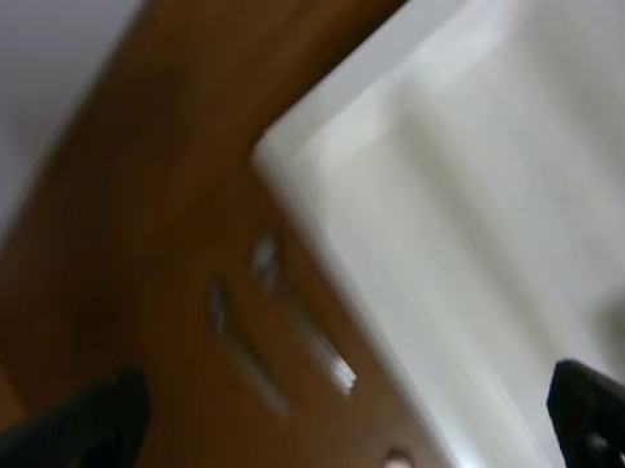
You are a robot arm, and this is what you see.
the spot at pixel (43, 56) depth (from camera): 35.5 centimetres.
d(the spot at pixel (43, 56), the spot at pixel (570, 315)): 42.5 centimetres.
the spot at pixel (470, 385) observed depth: 27.1 centimetres.
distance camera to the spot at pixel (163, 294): 42.1 centimetres.
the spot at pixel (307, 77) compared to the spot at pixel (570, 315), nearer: The spot at pixel (570, 315).
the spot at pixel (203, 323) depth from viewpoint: 40.0 centimetres.
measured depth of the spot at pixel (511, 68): 21.6 centimetres.
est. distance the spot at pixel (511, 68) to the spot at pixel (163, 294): 35.4 centimetres.
